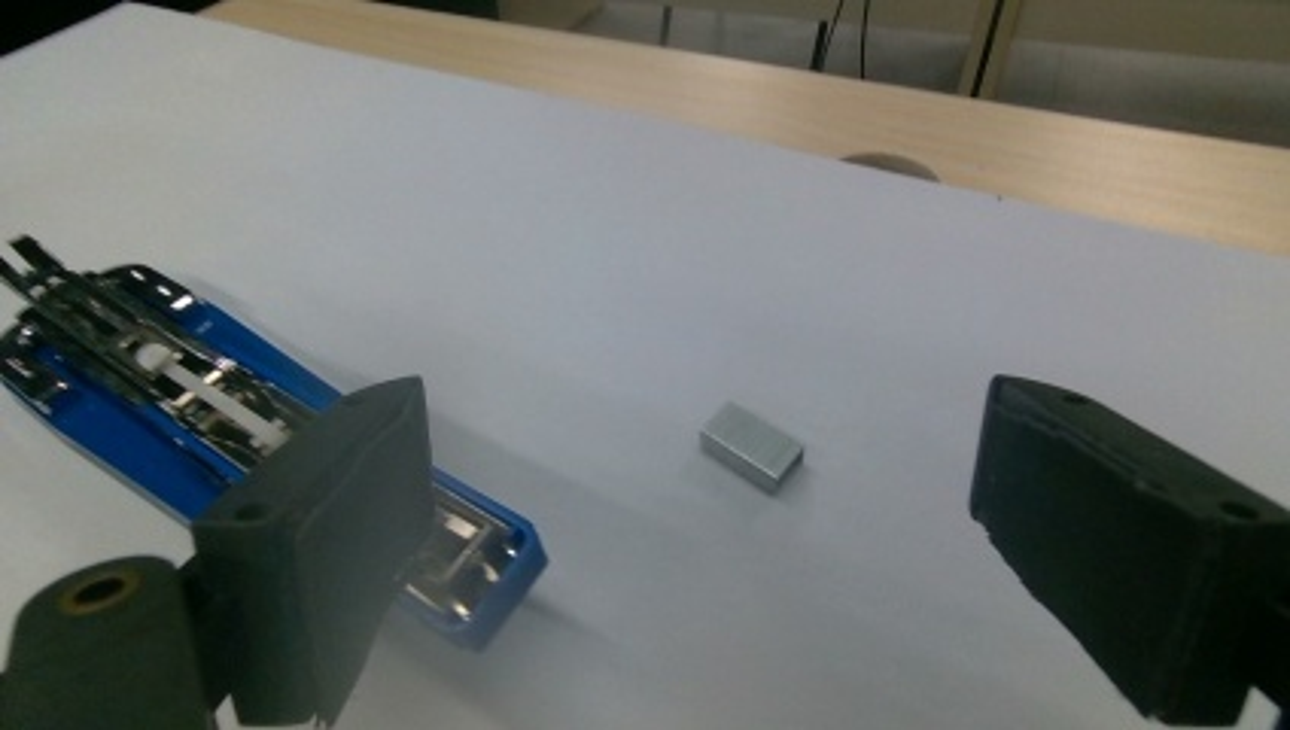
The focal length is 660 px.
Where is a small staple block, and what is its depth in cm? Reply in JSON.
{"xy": [740, 439], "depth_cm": 16.9}
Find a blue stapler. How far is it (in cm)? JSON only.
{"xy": [141, 372], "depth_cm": 17.5}
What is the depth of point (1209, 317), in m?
0.183
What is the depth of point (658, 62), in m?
0.371
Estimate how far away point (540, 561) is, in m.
0.129
